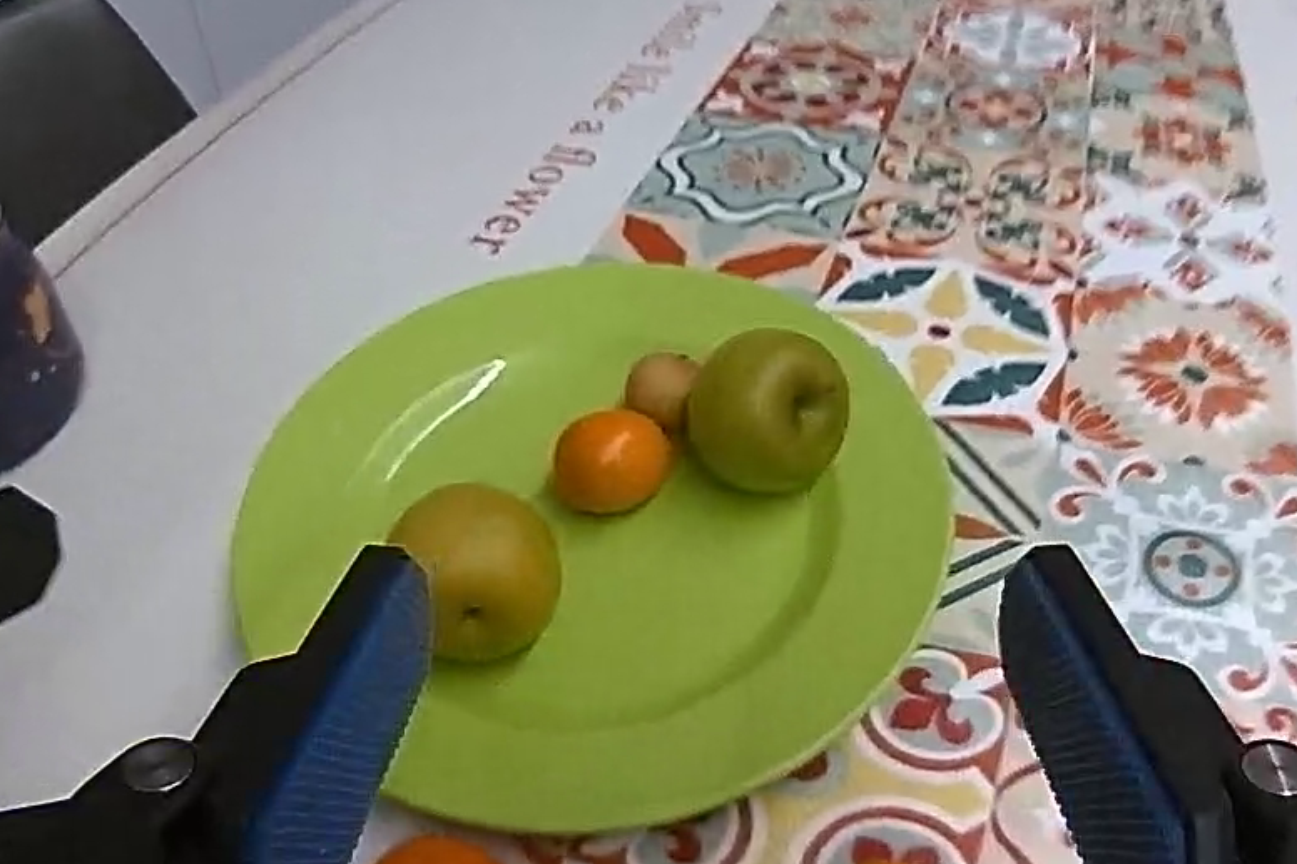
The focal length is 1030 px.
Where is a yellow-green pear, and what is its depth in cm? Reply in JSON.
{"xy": [477, 570], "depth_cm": 25.6}
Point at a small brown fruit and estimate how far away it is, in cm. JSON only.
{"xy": [659, 388], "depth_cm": 33.9}
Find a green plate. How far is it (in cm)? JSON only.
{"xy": [701, 687], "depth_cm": 26.5}
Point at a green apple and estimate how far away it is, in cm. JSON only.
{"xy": [766, 413], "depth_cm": 29.9}
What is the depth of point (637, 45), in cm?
60.7
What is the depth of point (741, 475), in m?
0.30
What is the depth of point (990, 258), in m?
0.43
